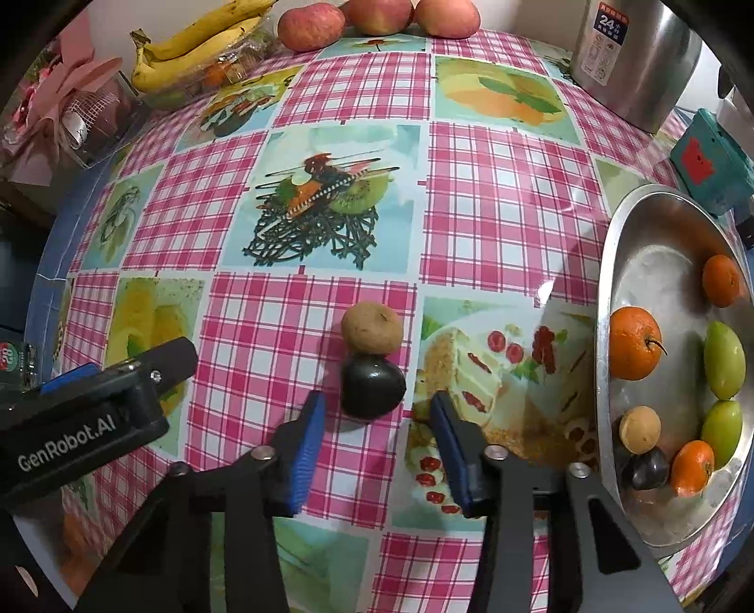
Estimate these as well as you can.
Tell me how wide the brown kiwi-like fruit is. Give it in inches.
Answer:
1.0
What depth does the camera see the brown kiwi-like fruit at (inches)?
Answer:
4.5
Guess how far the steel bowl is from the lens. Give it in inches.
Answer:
3.8
